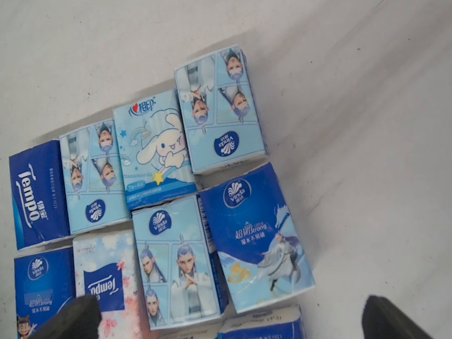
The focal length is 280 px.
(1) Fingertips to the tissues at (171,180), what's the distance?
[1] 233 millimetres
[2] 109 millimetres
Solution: [2]
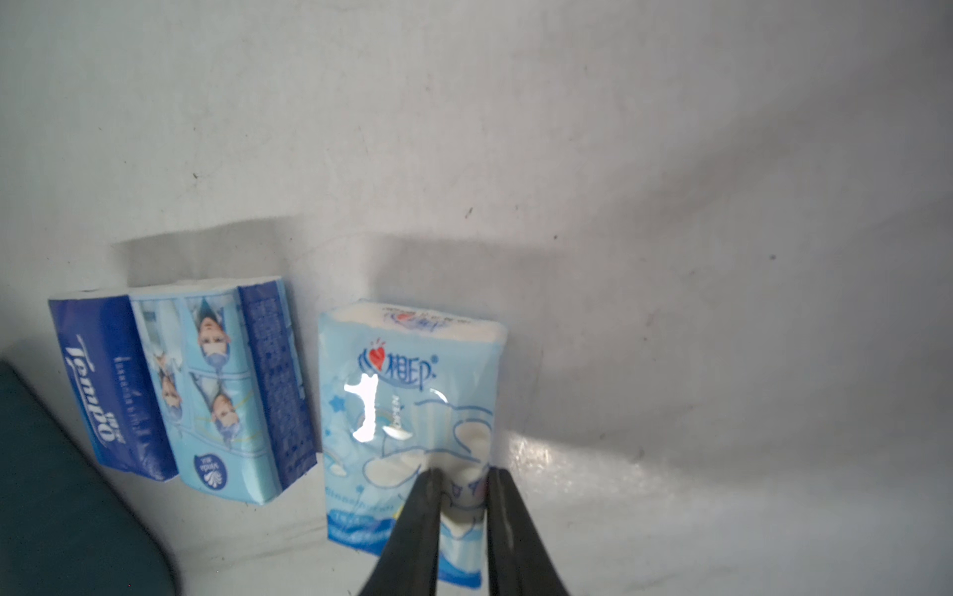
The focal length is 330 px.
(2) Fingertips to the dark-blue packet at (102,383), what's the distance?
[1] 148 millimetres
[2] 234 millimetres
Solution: [1]
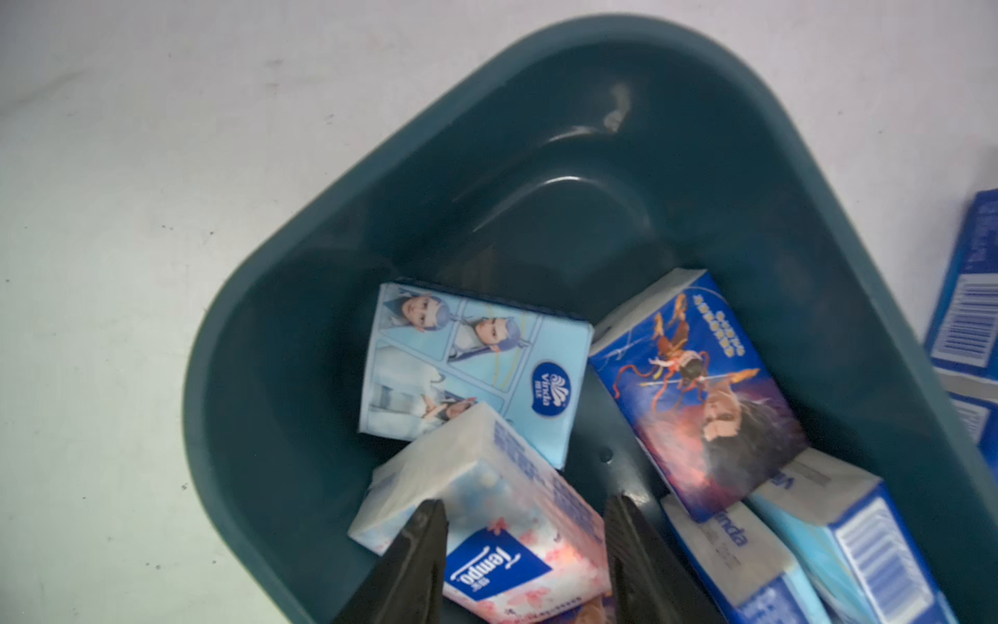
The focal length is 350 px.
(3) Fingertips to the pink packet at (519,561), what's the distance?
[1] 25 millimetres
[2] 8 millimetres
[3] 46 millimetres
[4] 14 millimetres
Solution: [1]
